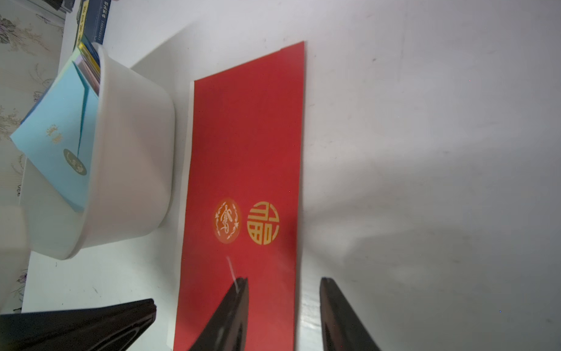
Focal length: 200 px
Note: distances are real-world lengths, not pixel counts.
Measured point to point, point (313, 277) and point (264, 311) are 0.042 m apart.
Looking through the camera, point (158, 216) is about 0.187 m away.
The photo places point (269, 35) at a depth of 0.153 m.
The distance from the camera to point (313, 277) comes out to 0.118 m.
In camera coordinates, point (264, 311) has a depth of 0.132 m.
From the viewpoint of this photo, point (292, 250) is 0.126 m away.
